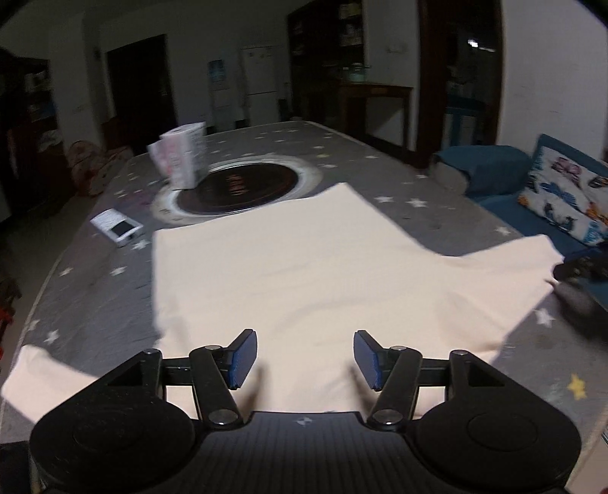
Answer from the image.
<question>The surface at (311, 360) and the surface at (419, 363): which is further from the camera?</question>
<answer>Probably the surface at (311, 360).</answer>
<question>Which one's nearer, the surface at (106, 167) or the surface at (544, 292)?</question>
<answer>That would be the surface at (544, 292).</answer>
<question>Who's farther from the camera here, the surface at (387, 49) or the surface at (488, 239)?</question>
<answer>The surface at (387, 49) is the more distant one.</answer>
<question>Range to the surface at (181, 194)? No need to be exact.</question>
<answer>Estimated at 50 cm.</answer>
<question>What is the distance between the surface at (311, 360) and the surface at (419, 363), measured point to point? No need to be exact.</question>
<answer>Just about 11 cm.</answer>
